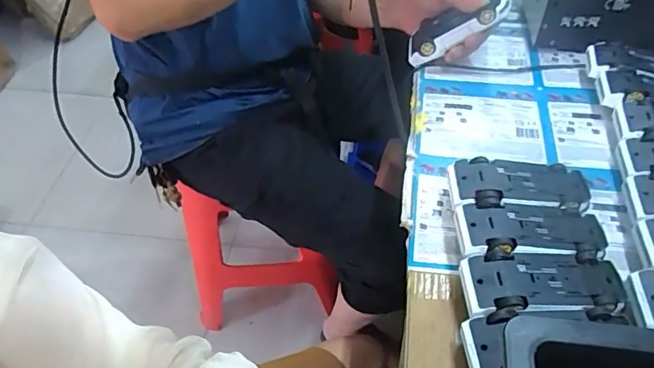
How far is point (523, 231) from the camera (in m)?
0.407
